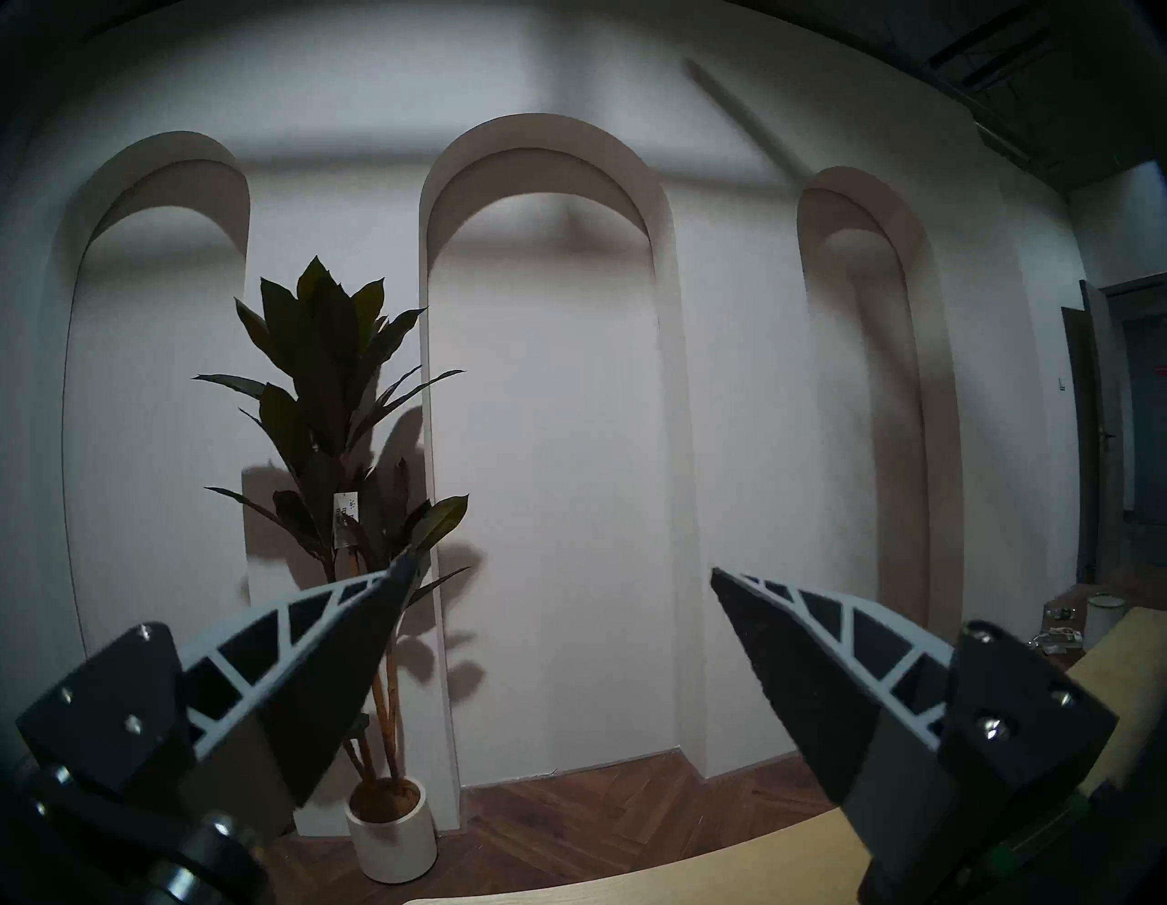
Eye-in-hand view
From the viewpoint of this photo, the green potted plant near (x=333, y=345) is 86.9 centimetres away.
